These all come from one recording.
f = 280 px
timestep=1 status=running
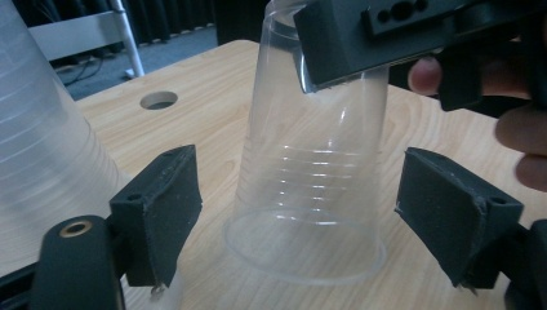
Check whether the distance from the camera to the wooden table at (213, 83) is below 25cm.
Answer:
Nope.
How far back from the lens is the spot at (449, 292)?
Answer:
19.3cm.
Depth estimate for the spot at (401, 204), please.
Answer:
10.1cm.
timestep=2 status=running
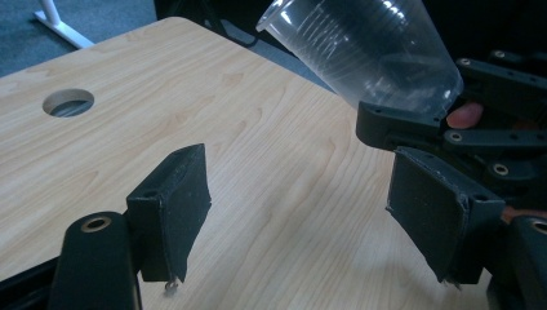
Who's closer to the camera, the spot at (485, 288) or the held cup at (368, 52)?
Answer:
The held cup at (368, 52).
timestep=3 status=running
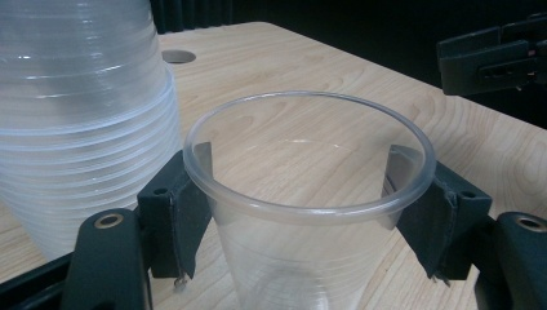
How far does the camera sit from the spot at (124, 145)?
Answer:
9.4cm.
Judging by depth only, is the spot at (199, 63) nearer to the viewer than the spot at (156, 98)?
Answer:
Nope.
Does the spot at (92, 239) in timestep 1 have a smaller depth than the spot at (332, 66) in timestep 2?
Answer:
Yep.
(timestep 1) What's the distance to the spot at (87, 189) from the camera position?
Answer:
10.4cm.
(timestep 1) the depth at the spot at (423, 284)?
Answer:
19.7cm.
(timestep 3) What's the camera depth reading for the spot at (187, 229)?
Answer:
8.0cm.
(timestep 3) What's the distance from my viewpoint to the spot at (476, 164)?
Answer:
25.7cm.
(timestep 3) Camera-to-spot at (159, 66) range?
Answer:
10.6cm.
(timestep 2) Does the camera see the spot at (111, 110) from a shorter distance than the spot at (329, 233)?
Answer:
Nope.
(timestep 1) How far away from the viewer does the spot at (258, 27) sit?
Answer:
143.9cm.
